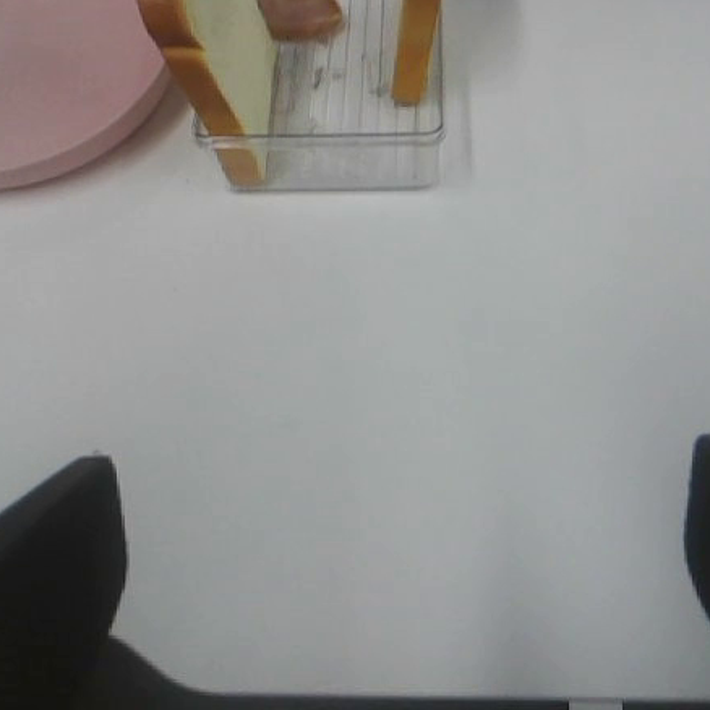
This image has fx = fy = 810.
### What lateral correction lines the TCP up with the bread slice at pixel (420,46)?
right: 2.2 cm

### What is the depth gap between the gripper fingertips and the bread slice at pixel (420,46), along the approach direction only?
roughly 36.6 cm

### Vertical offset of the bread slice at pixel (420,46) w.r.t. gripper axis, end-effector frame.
up: 3.9 cm

